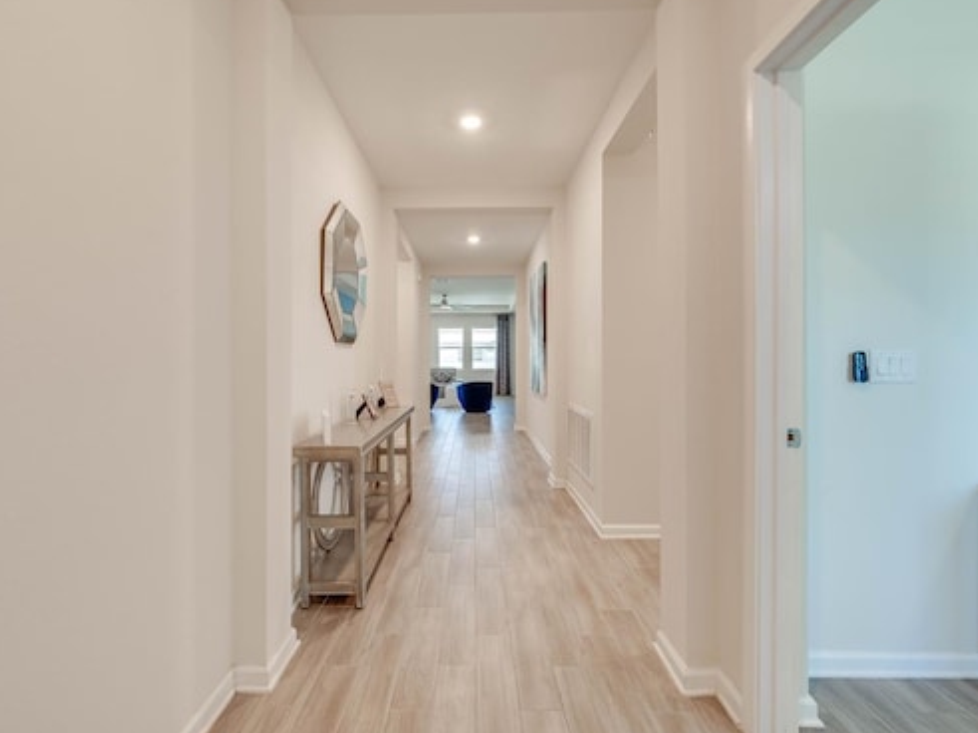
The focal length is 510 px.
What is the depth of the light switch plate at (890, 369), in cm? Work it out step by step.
Edge pixels: (870, 366), (916, 366)
True size ≈ 16.7 cm
Apparent size = 916 - 870 = 46 px
Distance = focal length · true size / apparent size = 510 · 16.7 / 46 = 185.2 cm
